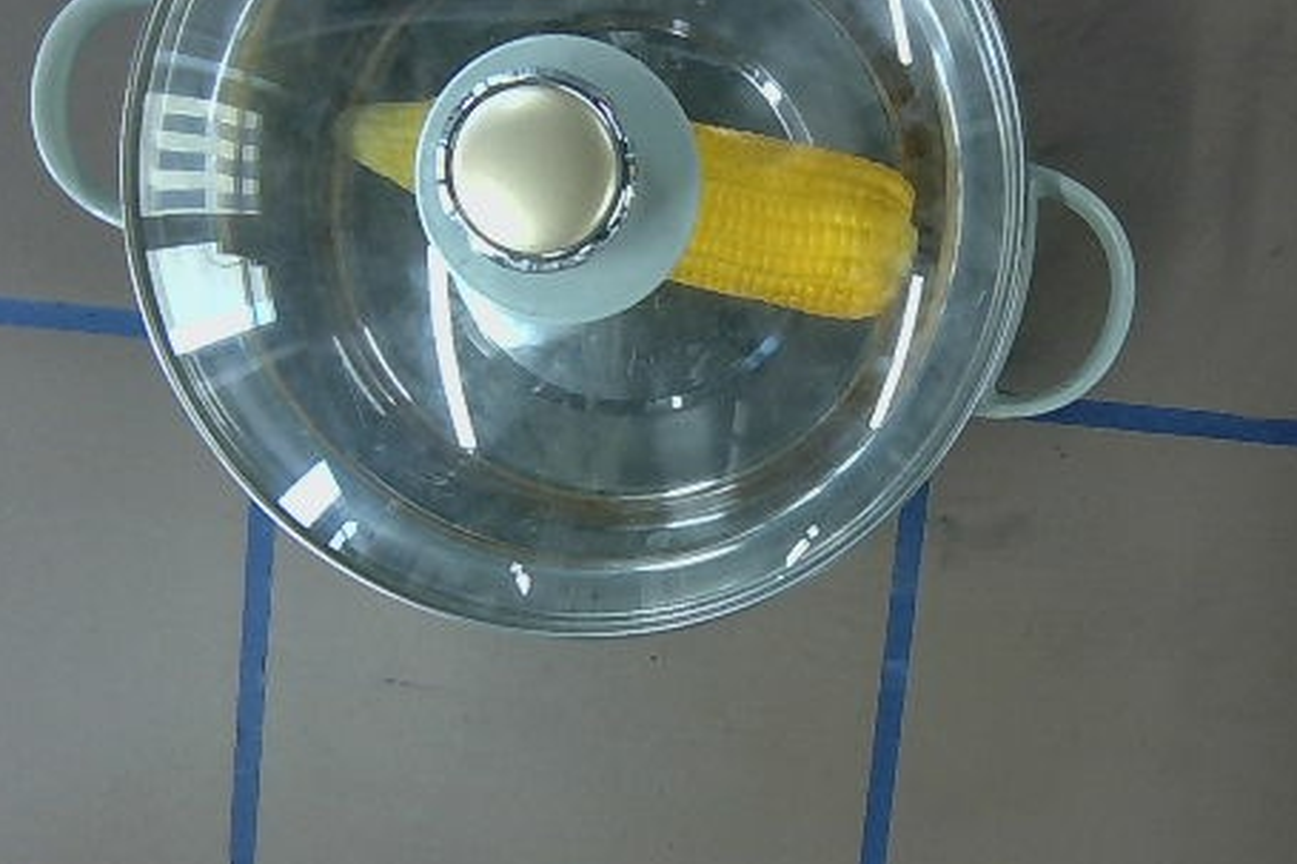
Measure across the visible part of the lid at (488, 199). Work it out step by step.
Physical size ≈ 23.9 cm
Edge pixels: (129, 199), (1021, 199)
Apparent size = 1021 − 129 = 892 px
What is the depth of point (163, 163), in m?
0.354
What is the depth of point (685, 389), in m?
0.439
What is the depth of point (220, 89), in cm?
36.1
